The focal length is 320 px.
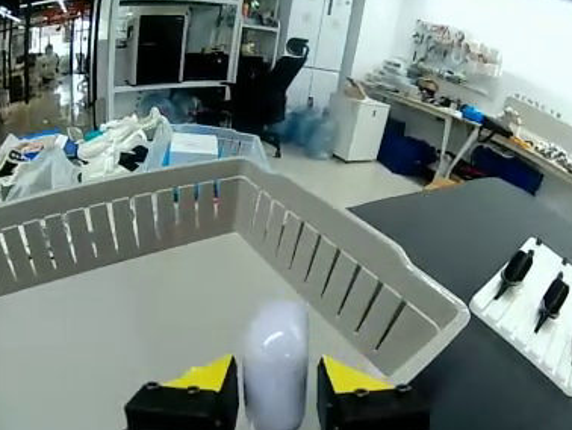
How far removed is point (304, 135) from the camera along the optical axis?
2999mm

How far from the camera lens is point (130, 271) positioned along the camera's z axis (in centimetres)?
25.3

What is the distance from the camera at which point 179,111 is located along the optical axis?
287.3 cm

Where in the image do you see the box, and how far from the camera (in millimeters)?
(156, 229), 273 millimeters

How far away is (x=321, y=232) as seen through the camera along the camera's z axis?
240mm

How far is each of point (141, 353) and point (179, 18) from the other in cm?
287.9

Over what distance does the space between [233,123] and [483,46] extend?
2.775 m

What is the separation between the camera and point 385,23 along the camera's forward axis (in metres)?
3.294

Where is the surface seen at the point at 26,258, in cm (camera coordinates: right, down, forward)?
(-21.3, 3.1, 19.6)

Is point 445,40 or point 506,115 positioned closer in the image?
point 506,115

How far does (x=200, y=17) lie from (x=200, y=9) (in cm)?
8.7

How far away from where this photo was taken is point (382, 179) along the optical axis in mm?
2787

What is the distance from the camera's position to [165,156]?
0.605 m

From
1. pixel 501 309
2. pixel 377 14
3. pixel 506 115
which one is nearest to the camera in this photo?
pixel 501 309

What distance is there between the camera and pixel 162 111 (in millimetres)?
2818

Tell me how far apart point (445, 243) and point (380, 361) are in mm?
238

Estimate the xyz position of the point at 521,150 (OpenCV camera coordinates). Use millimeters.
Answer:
(1948, -575, 2093)

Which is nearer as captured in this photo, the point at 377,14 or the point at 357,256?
the point at 357,256

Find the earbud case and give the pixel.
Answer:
[274,342]
